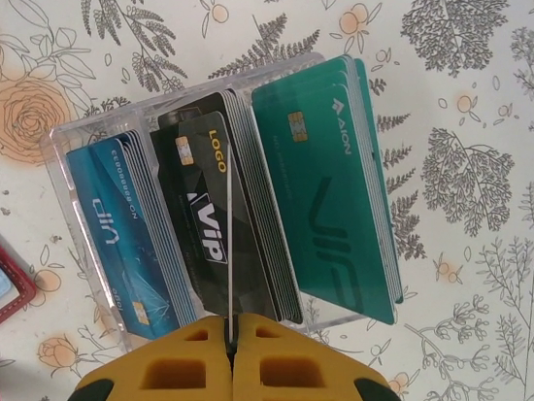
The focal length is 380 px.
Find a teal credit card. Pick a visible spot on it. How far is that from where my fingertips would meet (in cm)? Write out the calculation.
Where the fingertips would meet: at (232, 335), depth ≈ 9.4 cm
Teal credit card: at (312, 114), depth ≈ 13.3 cm
Ahead = object depth - fingertip depth = 13.3 - 9.4 = 3.9 cm
Right of the fingertips ≈ 2.8 cm
Down from the fingertips ≈ -6.3 cm
Straight-line distance = √(ahead² + right² + down²) = √(3.9² + 2.8² + (-6.3)²) = 7.9 cm
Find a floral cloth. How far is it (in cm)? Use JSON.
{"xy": [33, 47], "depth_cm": 17.3}
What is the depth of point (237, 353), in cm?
7.2
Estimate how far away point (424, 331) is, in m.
0.231
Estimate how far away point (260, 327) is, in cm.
8.3
